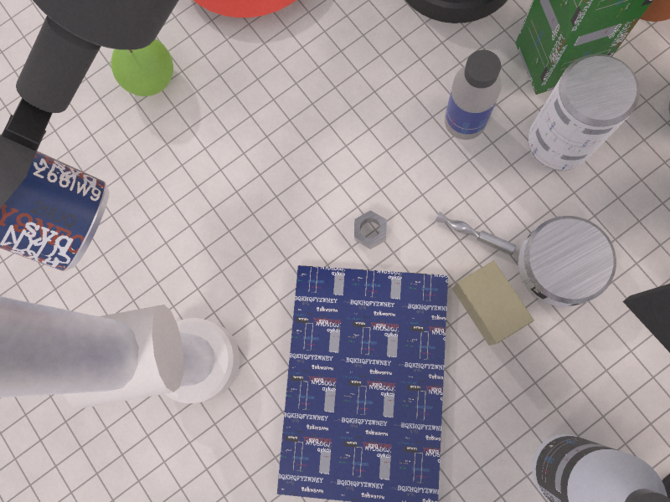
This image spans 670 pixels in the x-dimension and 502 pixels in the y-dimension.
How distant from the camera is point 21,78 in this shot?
292 millimetres

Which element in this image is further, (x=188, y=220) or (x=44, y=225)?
(x=188, y=220)

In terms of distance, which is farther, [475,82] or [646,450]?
[646,450]

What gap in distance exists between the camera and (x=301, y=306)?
1.988 ft

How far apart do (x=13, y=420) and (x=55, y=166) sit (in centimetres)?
36.0

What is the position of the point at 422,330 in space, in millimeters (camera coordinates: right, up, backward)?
(85, -77, -593)

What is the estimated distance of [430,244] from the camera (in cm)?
62.1

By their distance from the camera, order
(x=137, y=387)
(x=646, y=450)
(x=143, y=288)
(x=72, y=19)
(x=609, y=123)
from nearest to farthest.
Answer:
(x=72, y=19)
(x=137, y=387)
(x=609, y=123)
(x=646, y=450)
(x=143, y=288)

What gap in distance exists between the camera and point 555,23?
0.55 m

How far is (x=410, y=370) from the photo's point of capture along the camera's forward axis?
1.923 ft

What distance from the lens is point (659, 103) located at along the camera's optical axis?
0.63 m

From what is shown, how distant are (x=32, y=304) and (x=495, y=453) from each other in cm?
44.2

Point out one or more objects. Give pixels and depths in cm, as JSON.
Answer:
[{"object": "bottle", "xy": [473, 95], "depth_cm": 55.0}, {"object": "can", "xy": [567, 261], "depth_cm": 57.3}]

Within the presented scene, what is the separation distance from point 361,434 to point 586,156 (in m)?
0.34

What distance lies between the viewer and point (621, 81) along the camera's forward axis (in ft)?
1.68

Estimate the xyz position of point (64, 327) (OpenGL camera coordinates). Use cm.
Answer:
(-13.8, -3.9, -31.1)

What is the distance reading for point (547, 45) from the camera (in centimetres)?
57.8

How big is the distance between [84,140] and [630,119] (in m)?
0.58
